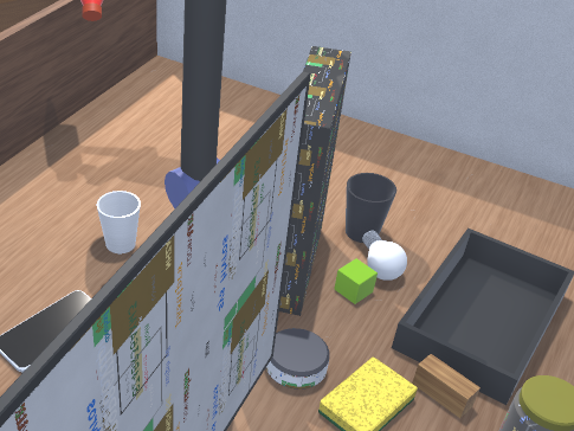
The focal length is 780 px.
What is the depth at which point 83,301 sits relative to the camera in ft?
3.664

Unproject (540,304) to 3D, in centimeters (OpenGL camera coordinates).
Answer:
(37.5, -13.5, -121.9)

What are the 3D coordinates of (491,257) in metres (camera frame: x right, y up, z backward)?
(0.316, -0.067, -1.266)

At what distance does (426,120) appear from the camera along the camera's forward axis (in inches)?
60.12

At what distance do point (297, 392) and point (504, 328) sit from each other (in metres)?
0.333

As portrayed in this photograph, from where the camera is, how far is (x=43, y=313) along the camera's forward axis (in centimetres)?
109.0

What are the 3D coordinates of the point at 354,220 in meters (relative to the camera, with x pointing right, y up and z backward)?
(0.106, -0.009, -1.270)

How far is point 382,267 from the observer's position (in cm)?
119.6

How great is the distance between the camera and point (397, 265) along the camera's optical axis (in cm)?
119.6

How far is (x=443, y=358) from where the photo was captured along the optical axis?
108.0 centimetres

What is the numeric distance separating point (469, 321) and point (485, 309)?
0.040 m

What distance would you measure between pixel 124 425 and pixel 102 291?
0.141m

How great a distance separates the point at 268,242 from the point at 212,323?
0.371ft

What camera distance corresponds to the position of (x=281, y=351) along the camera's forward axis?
1.049 metres

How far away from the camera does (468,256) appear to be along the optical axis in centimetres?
128.8

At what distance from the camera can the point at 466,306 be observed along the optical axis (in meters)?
1.201

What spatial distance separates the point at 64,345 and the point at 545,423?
641mm
